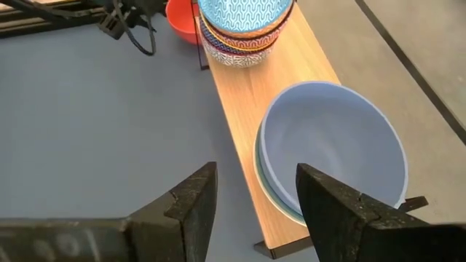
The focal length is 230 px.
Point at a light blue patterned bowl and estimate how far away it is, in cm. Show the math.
Pixel: (235, 15)
Endpoints: (205, 16), (280, 16)
Size in the image = 280 - 205 = 75 px
Physical size ≈ 9.0 cm
Depth = focal length · physical size / size in the image = 230 · 9.0 / 75 = 27.6 cm
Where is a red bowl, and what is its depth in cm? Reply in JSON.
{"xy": [178, 10], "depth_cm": 56.8}
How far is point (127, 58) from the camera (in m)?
0.582
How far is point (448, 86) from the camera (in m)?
1.565
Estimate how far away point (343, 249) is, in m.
0.067
